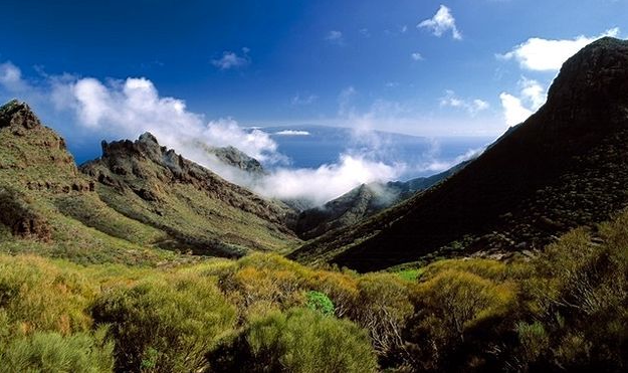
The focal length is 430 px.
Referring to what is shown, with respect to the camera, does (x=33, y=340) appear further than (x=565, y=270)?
No

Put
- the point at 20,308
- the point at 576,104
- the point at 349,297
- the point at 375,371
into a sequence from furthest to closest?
1. the point at 576,104
2. the point at 349,297
3. the point at 375,371
4. the point at 20,308

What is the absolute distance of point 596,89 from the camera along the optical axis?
166 ft

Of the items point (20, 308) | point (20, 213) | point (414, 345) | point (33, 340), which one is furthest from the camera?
point (20, 213)

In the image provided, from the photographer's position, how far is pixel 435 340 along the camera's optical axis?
12074mm

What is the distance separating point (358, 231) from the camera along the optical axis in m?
72.4

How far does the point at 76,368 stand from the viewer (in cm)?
635

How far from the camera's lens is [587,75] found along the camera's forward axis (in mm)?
53043

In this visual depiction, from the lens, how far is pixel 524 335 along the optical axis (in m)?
8.40

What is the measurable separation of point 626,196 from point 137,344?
39599mm

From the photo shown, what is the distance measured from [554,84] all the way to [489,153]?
12838mm

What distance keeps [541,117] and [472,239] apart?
990 inches

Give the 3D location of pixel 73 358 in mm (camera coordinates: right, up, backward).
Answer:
(-3538, -2531, -6386)

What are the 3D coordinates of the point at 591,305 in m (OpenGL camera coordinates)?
(5.19, -2.22, -8.13)

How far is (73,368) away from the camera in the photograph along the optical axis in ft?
20.7

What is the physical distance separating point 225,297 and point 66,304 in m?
5.16

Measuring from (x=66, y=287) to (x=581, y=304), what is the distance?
10.6 metres

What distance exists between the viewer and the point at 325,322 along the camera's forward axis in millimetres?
8805

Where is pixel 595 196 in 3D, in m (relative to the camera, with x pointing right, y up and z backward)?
(24.37, -0.87, -37.62)

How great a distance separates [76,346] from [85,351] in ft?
0.83

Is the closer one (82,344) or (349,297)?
(82,344)

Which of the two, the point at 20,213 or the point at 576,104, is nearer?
the point at 576,104

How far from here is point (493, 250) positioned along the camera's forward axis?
119 feet
